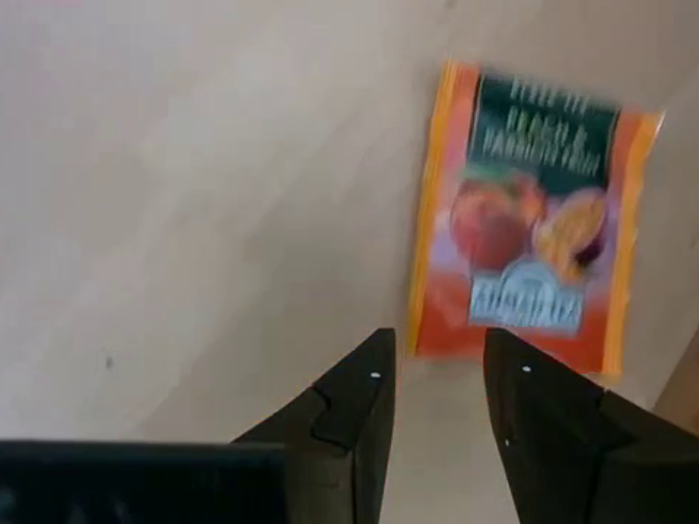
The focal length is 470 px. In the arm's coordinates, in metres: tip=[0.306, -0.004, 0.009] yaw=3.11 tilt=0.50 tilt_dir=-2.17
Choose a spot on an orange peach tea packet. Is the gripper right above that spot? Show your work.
Orange peach tea packet: pixel (539, 148)
Where the gripper would land: (414, 346)
Error right in the image: about 0.033 m
Error up in the image: about 0.051 m
Image right, in the arm's axes = (cos(yaw), sin(yaw)) = (cos(3.11), sin(3.11)) = (-1.000, 0.032)
Image up, in the arm's axes = (-sin(yaw), cos(yaw)) = (-0.032, -1.000)
Move = error right * image right + error up * image up = 0.033 * (-1.000, 0.032) + 0.051 * (-0.032, -1.000) = (-0.035, -0.050) m
New position = tip + move = (0.306, -0.004) + (-0.035, -0.050) = (0.271, -0.054) m
Distance to move = sqrt((-0.035)^2 + (-0.050)^2) = 0.061 m
Lined up (within 0.02 m)? 0.061 >= 0.02, so no
